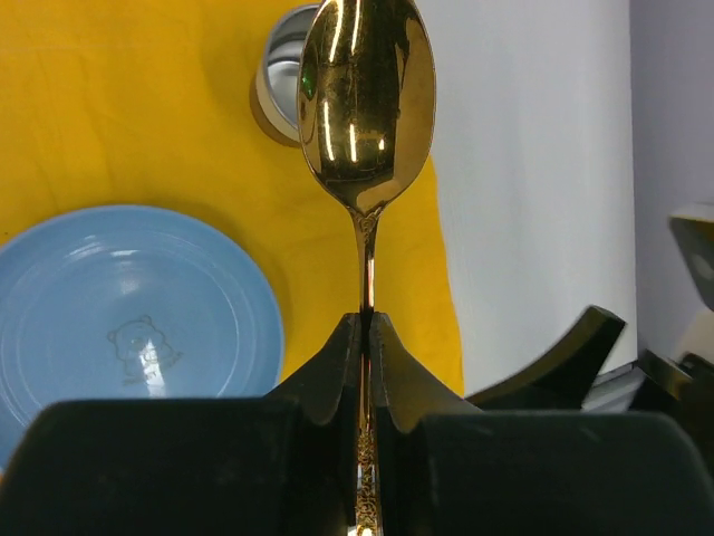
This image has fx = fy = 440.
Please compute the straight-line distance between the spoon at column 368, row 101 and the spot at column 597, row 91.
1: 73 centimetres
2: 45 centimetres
2: 45 centimetres
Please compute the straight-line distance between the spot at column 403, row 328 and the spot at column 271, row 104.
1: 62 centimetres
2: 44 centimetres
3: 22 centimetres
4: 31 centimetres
3: 22 centimetres
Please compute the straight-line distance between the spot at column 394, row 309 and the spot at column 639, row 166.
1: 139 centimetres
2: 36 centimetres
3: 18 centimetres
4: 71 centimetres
2: 36 centimetres
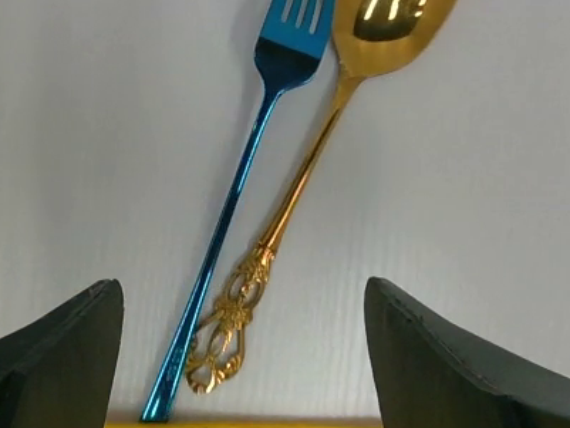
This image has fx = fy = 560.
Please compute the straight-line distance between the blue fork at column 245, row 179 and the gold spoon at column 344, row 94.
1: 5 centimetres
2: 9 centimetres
1: 5 centimetres
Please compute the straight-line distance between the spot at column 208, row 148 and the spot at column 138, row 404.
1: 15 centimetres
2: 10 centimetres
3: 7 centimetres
2: 10 centimetres
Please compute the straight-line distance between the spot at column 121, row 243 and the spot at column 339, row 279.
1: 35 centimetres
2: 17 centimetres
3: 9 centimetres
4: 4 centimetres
3: 9 centimetres
